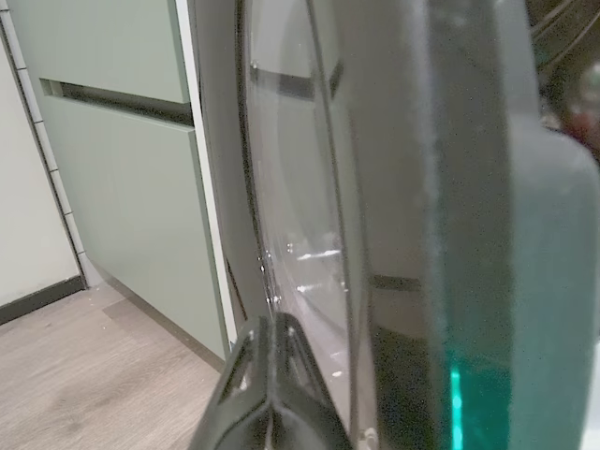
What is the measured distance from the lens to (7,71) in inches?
34.68

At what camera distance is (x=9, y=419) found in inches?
29.98

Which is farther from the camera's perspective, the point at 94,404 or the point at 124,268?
the point at 124,268

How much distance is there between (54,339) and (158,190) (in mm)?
547

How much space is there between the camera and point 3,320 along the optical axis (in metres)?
1.036

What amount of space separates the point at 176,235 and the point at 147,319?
16.81 inches

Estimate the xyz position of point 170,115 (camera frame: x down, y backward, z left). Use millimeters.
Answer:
(-145, -609, 173)

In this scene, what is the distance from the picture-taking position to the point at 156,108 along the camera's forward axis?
635 millimetres

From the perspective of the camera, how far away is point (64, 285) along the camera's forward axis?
1130mm

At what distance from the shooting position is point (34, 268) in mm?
1064

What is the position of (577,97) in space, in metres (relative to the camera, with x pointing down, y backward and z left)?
(-0.074, -0.280, -0.162)

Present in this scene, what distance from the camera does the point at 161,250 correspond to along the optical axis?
75.4 cm

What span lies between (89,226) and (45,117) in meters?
0.248

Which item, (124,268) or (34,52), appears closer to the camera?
(34,52)

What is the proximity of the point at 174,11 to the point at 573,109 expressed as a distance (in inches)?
15.41

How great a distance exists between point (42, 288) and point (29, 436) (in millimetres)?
459

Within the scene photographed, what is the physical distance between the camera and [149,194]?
2.304 feet

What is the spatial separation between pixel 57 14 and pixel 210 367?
66.6 centimetres

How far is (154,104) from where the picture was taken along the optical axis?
2.085 feet

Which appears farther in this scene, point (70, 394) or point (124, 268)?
point (124, 268)

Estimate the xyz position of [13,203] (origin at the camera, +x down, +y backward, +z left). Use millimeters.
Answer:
(-48, -979, 643)
